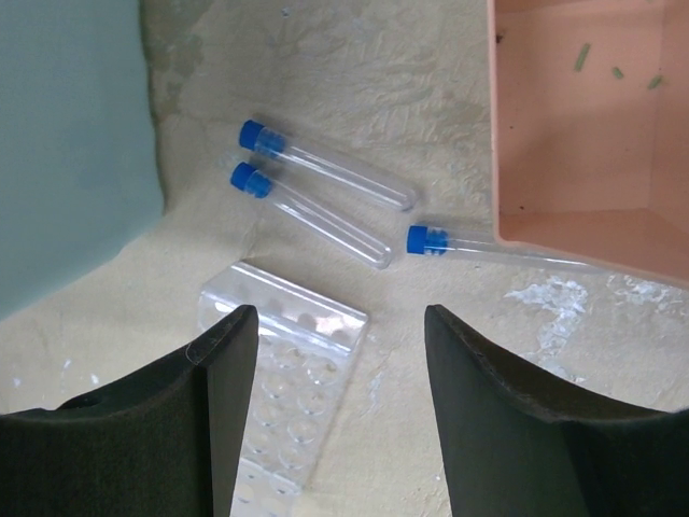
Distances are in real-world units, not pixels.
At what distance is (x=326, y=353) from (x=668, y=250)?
16.2cm

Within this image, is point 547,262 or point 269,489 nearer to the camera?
point 547,262

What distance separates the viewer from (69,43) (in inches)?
6.81

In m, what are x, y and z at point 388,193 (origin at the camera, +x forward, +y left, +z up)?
(0.212, -0.020, 0.029)

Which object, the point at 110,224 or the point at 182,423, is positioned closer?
the point at 182,423

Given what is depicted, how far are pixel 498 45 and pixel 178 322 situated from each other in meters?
0.21

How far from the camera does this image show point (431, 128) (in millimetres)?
200

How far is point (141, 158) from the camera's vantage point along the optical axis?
22.1cm

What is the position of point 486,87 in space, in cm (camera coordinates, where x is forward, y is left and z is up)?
(18.9, -5.7, 6.9)

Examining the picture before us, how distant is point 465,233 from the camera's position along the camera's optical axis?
8.25 inches

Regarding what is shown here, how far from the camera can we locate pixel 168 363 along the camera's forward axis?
95 millimetres

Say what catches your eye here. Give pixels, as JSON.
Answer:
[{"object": "clear rack", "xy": [295, 367]}]

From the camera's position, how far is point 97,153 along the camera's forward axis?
190mm

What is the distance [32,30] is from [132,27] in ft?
0.21

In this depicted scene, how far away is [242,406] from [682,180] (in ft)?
0.52

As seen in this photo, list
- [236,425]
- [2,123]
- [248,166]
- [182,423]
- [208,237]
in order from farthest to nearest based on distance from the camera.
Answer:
[208,237] > [248,166] > [2,123] > [236,425] > [182,423]

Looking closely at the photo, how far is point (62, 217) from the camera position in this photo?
175mm

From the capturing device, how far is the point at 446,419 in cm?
11.7
